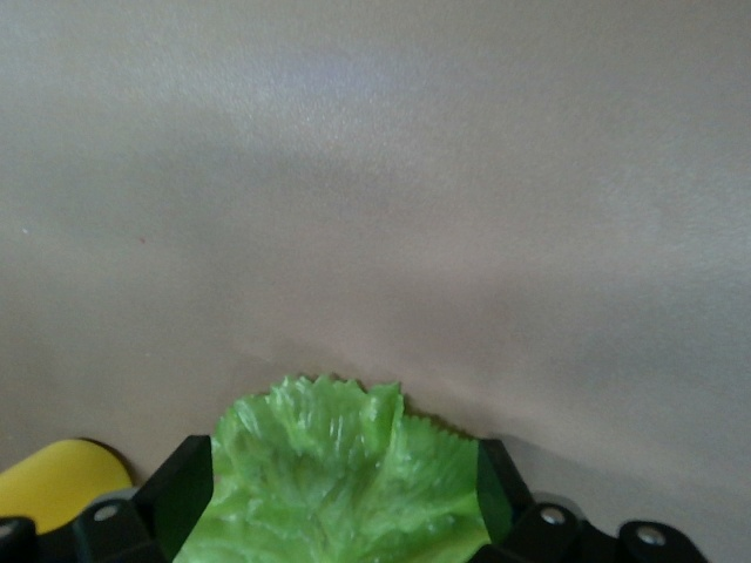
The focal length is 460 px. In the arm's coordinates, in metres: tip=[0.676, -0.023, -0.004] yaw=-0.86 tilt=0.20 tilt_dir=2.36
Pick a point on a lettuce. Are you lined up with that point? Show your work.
Lettuce: at (330, 475)
Going straight down, the gripper lands at: (348, 448)
Error right in the image ≈ -0.002 m
Error up in the image ≈ -0.002 m
Image right, in the arm's axes = (cos(yaw), sin(yaw)) = (cos(-0.86), sin(-0.86)) = (0.652, -0.758)
Image up, in the arm's axes = (-sin(yaw), cos(yaw)) = (0.758, 0.652)
Move = error right × image right + error up × image up = -0.002 × (0.652, -0.758) + (-0.002) × (0.758, 0.652) = (-0.003, 0.000) m
Target = tip + move = (0.676, -0.023) + (-0.003, 0.000) = (0.673, -0.023) m
Distance to move = √((-0.003)² + 0.000²) = 0.003 m
Lined up (within 0.02 m)? 0.003 < 0.02, so yes
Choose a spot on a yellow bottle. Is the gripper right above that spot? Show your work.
Yellow bottle: at (48, 487)
Going straight down, the gripper lands at: (348, 448)
Error right in the image ≈ -0.101 m
Error up in the image ≈ -0.009 m
Image right, in the arm's axes = (cos(yaw), sin(yaw)) = (cos(-0.86), sin(-0.86)) = (0.652, -0.758)
Image up, in the arm's axes = (-sin(yaw), cos(yaw)) = (0.758, 0.652)
Move = error right × image right + error up × image up = -0.101 × (0.652, -0.758) + (-0.009) × (0.758, 0.652) = (-0.073, 0.071) m
Target = tip + move = (0.676, -0.023) + (-0.073, 0.071) = (0.603, 0.048) m
Distance to move = √((-0.073)² + 0.071²) = 0.102 m
Lined up (within 0.02 m)? 0.102 ≥ 0.02, so no
